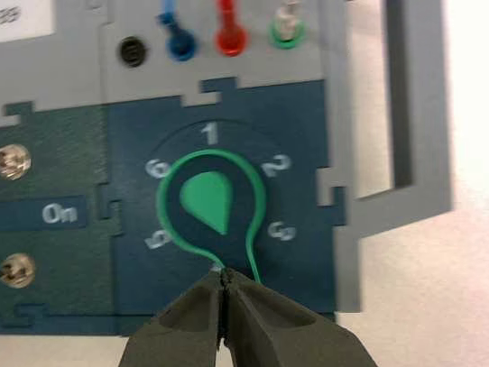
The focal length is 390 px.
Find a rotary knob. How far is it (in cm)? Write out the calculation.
Position in the image: (208, 200)
Edges: (179, 198), (231, 204)
Span in pixels = √((231 − 179)² + (204 − 198)²) = 52 px
Real span ≈ 2.0 cm
Depth = focal length × real span / span in pixels = 390 × 2.0 / 52 = 15.0 cm
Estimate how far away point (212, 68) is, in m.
0.168
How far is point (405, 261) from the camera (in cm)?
23.6
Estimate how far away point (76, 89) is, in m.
0.179
